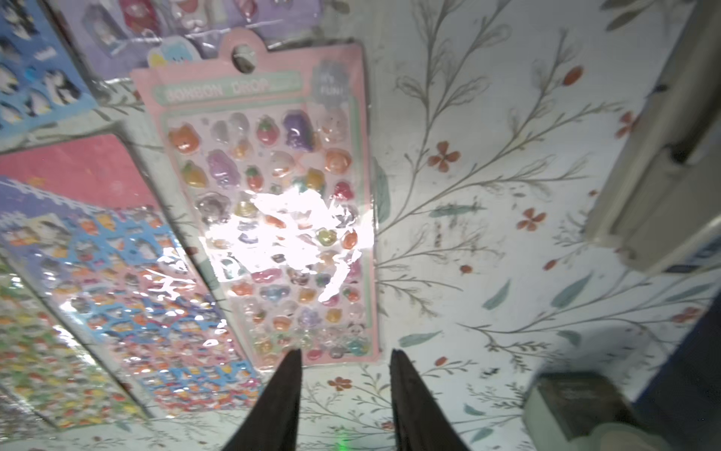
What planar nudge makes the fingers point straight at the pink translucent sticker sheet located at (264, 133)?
40 mm to the left and 69 mm up.
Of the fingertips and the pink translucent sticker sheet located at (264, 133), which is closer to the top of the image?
The pink translucent sticker sheet located at (264, 133).
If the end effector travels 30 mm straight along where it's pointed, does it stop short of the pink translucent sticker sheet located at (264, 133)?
Yes.
